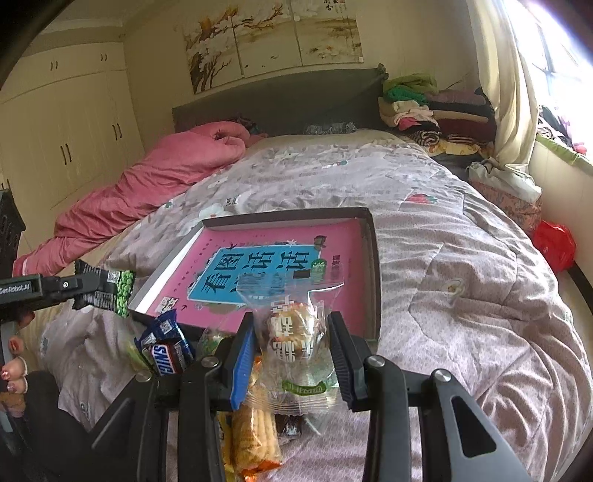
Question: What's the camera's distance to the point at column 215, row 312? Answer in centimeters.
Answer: 25.2 centimeters.

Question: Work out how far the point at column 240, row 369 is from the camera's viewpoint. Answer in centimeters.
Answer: 7.7 centimeters.

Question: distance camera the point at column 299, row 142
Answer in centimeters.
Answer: 134.3 centimeters.

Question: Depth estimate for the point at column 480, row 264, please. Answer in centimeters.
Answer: 20.3 centimeters.

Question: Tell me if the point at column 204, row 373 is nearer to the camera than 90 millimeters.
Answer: Yep.

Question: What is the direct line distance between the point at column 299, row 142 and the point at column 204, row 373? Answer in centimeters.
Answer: 150.6 centimeters.

